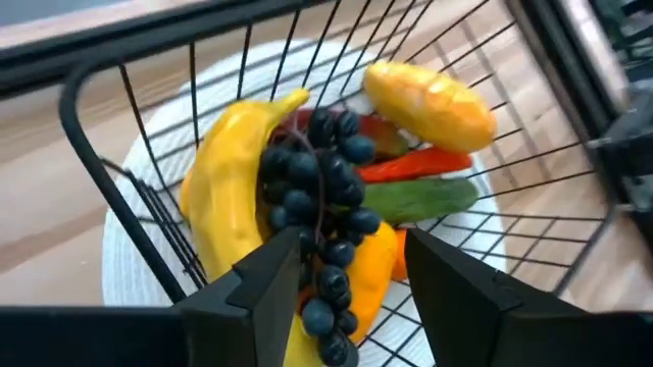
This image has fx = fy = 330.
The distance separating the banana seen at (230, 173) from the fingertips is 9.2 cm.
